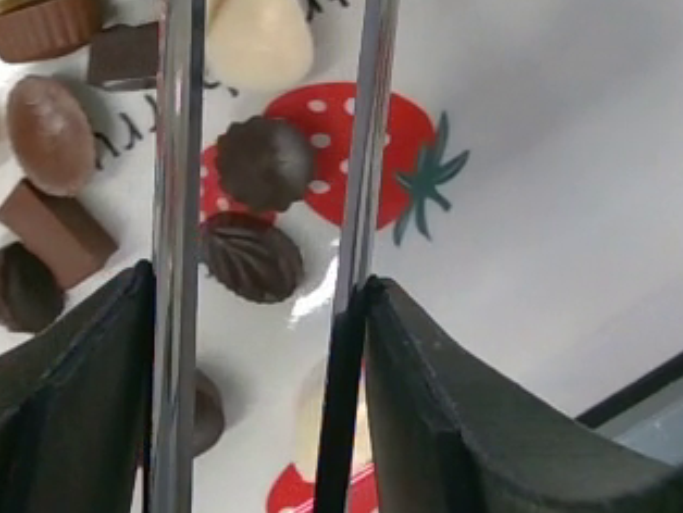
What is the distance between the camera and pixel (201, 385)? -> About 27.4 cm from the camera.
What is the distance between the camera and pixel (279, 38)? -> About 24.0 cm from the camera.
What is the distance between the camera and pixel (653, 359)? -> About 28.2 cm from the camera.
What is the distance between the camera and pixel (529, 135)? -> About 26.9 cm from the camera.
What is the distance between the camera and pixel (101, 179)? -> About 26.8 cm from the camera.
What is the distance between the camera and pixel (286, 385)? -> About 28.8 cm from the camera.
